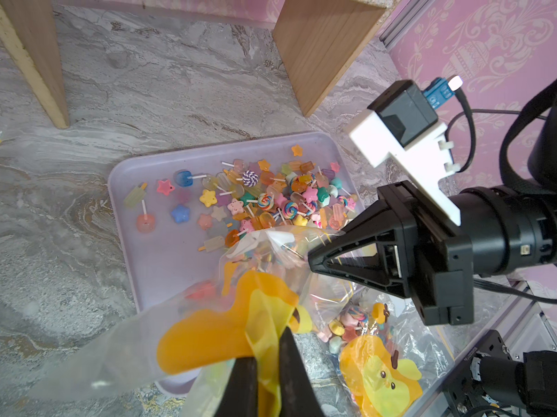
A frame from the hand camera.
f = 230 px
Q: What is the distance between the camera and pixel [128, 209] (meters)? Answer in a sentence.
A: Measured from the camera, pixel [128, 209] is 0.281 metres away.
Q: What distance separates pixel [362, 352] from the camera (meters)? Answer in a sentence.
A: The range from the camera to pixel [362, 352] is 0.320 metres.
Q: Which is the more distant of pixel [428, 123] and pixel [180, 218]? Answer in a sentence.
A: As for pixel [428, 123] and pixel [180, 218], the farther away is pixel [180, 218].
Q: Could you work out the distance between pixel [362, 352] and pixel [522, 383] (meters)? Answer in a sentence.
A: The direct distance between pixel [362, 352] and pixel [522, 383] works out to 0.280 metres.
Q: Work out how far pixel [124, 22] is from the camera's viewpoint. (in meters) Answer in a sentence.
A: Pixel [124, 22] lies at roughly 0.361 metres from the camera.
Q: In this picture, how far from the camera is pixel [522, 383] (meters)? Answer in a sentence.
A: The z-distance from the camera to pixel [522, 383] is 0.381 metres.
